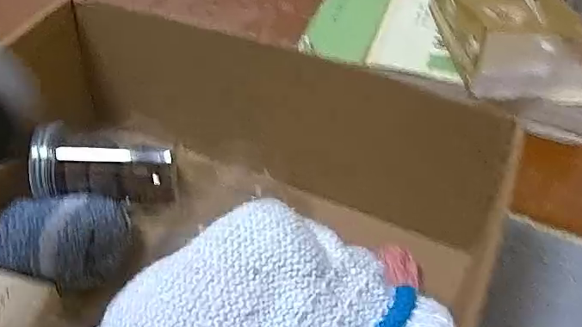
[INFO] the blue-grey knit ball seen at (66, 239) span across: 2.0 in.
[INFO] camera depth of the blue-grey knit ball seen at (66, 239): 13.3 in.
